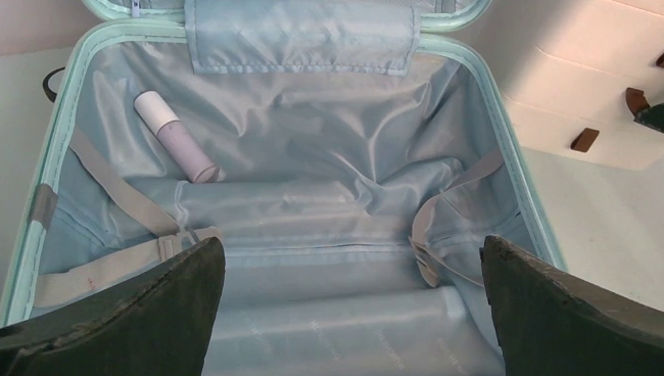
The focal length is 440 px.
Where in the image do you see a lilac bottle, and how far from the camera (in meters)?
(177,137), 0.478 meters

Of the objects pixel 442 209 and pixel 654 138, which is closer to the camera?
pixel 442 209

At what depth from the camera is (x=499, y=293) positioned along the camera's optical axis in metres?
0.13

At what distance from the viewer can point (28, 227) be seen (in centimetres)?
32.3

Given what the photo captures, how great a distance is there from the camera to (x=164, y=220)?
440 mm

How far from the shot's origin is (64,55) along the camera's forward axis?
1.797 ft

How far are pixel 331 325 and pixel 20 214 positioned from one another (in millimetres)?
323

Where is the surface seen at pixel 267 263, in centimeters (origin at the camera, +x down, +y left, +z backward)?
(7.7, 6.5, -45.1)

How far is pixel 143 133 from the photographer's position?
0.48 metres

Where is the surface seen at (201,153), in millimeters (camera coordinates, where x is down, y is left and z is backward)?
(-37, 139, -481)

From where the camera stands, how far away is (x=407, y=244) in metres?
0.48

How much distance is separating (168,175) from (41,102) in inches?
7.00

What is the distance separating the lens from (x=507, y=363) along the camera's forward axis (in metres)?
0.12

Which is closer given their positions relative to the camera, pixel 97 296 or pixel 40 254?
pixel 97 296

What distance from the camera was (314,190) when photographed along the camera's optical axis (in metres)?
0.48

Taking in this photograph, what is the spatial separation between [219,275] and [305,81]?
401 millimetres

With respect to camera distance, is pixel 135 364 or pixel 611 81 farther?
pixel 611 81

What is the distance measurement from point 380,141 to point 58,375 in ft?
1.49
